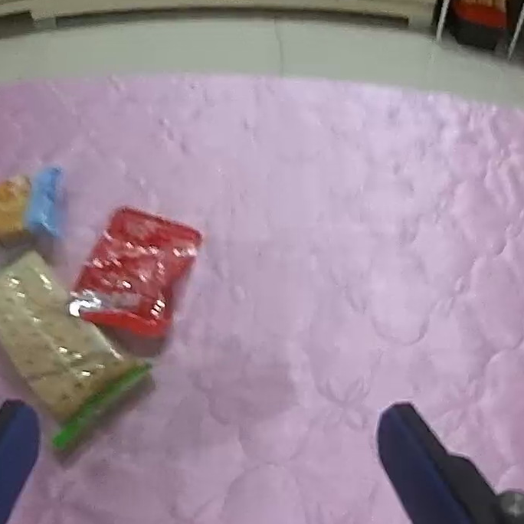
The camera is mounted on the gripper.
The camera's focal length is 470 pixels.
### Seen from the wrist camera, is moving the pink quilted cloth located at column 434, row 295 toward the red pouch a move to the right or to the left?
left

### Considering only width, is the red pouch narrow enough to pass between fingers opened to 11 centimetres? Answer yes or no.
yes

